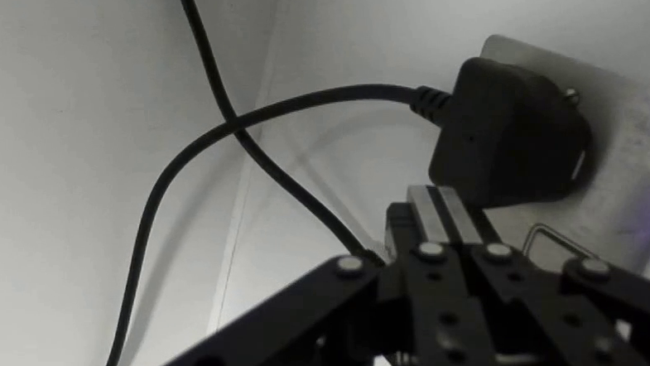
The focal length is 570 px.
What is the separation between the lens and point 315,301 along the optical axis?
110 mm

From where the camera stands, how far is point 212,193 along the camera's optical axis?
37.9 centimetres

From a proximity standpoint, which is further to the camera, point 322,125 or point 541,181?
point 322,125

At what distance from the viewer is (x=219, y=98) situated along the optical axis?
12.21 inches

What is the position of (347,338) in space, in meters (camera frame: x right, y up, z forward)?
(0.004, -0.031, 0.115)

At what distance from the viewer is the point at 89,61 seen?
11.84 inches

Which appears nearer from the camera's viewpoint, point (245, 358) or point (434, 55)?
point (245, 358)

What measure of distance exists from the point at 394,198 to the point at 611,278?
0.484 ft

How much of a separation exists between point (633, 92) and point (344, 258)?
0.358 feet

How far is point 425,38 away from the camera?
24.4 cm

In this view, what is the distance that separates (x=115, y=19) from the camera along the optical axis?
0.977 feet

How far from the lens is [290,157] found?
0.340 m

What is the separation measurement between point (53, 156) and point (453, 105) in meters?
0.228

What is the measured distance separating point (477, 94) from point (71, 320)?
30.2 cm

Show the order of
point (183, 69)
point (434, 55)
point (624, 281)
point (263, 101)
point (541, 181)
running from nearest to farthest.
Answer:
point (624, 281) → point (541, 181) → point (434, 55) → point (183, 69) → point (263, 101)

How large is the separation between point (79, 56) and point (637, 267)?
0.273 m

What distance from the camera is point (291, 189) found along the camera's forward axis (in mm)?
291

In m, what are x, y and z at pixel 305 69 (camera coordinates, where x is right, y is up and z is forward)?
(-0.012, 0.066, 0.324)

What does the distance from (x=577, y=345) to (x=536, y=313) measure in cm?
1.1

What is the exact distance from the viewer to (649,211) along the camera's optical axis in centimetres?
16.8

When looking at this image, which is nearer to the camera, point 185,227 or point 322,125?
point 322,125

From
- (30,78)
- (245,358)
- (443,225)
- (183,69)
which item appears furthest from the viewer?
(183,69)

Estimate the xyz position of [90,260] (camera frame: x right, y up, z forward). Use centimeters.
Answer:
(-14.6, -4.8, 35.4)
